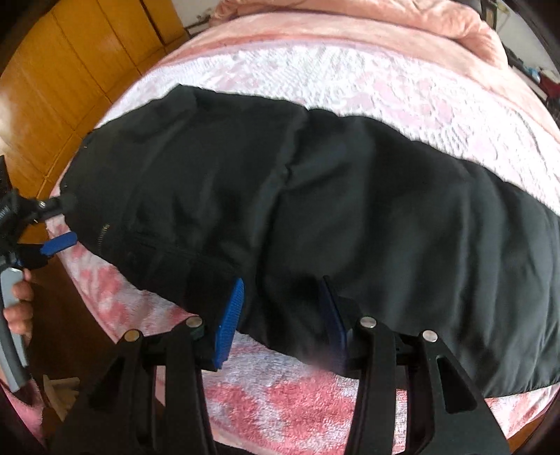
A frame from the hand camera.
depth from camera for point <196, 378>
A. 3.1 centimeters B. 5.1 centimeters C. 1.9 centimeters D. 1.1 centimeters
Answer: B
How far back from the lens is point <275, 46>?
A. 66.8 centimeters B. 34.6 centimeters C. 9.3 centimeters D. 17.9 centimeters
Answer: B
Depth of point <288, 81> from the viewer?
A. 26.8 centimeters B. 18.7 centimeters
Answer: A
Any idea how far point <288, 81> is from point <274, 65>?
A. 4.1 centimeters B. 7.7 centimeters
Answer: B
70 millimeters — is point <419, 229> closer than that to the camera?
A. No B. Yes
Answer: A
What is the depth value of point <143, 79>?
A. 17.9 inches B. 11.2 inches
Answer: A
